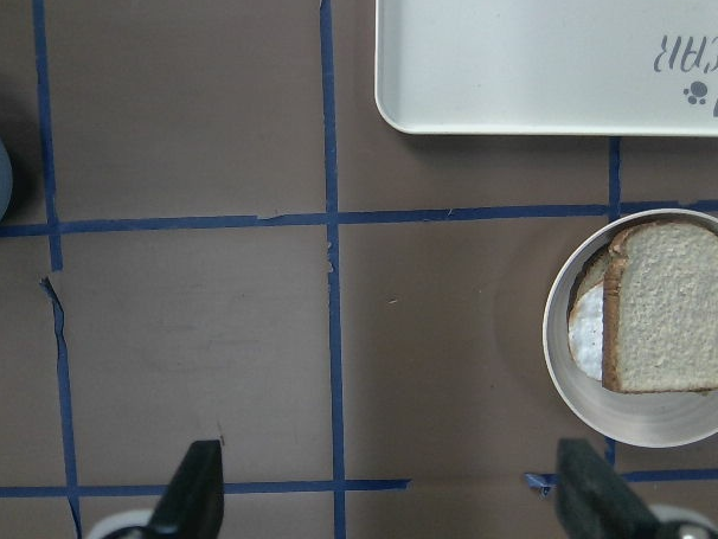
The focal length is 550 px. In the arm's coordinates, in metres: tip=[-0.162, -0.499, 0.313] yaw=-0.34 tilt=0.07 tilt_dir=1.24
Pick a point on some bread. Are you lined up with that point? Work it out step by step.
Bread: at (661, 275)
Going straight down, the gripper lands at: (359, 305)
Error right in the image ~ 0.246 m
Error up in the image ~ 0.024 m
Image right, in the arm's axes = (cos(yaw), sin(yaw)) = (cos(-0.34), sin(-0.34)) = (0.943, -0.333)
Image up, in the arm's axes = (-sin(yaw), cos(yaw)) = (0.333, 0.943)
Move = error right * image right + error up * image up = 0.246 * (0.943, -0.333) + 0.024 * (0.333, 0.943) = (0.240, -0.059) m
New position = tip + move = (-0.162, -0.499) + (0.240, -0.059) = (0.078, -0.558) m
Length of the move = sqrt(0.240**2 + (-0.059)**2) = 0.247 m
Lined up (within 0.02 m)? 0.247 >= 0.02, so no
